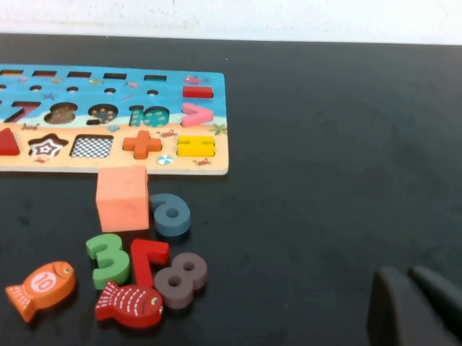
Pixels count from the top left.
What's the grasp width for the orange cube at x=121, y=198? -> I'd put it at 3.2 centimetres.
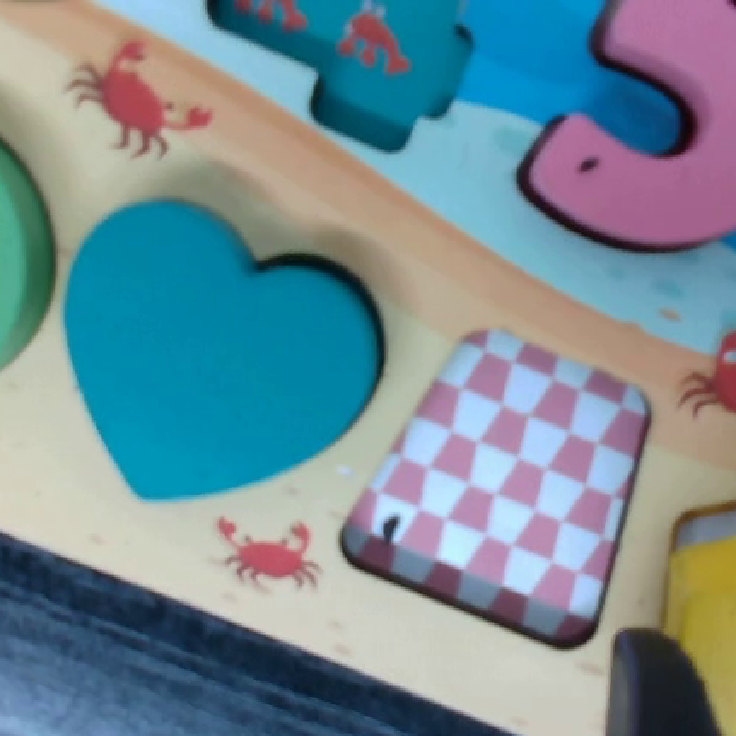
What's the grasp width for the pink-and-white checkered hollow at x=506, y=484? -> I'd put it at 2.4 centimetres.
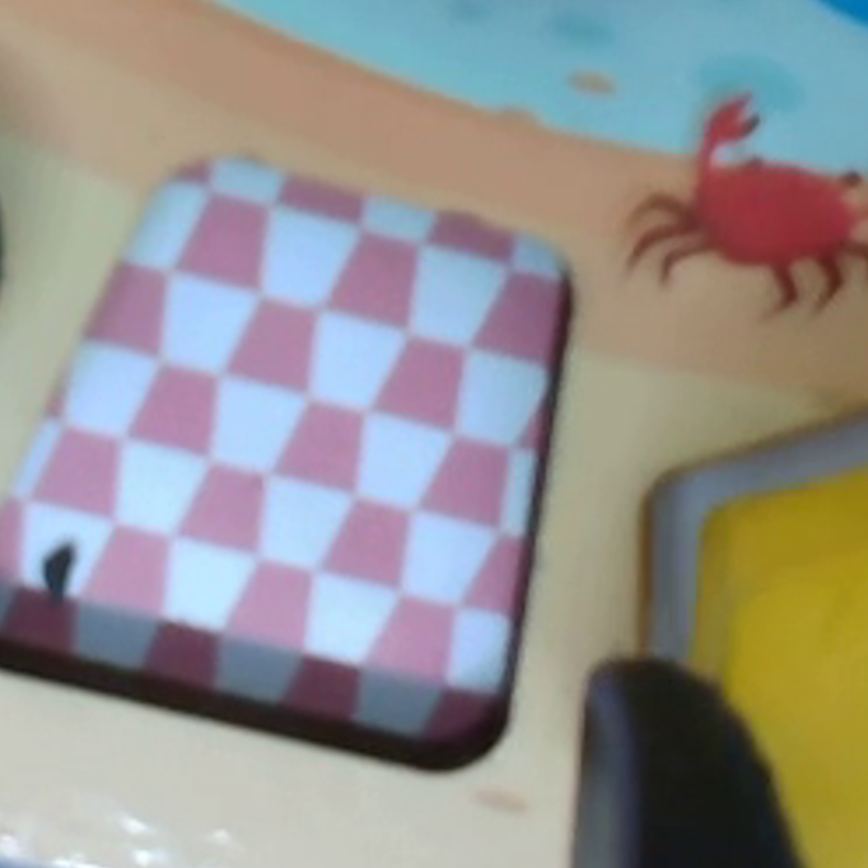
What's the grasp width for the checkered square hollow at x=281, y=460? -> I'd put it at 2.4 centimetres.
